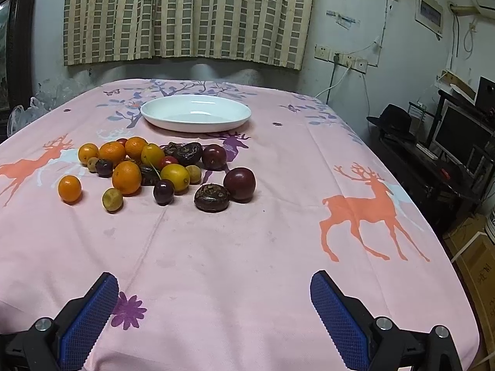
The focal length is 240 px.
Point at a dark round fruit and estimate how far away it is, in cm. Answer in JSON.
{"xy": [238, 181], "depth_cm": 29.4}
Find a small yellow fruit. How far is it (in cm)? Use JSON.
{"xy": [174, 172], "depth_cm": 30.0}
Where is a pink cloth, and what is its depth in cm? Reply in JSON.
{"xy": [215, 335], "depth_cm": 15.8}
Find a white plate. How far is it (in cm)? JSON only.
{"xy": [178, 113], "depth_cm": 56.7}
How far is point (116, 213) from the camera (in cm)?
27.3
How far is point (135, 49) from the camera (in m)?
0.98
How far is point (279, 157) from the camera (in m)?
0.42
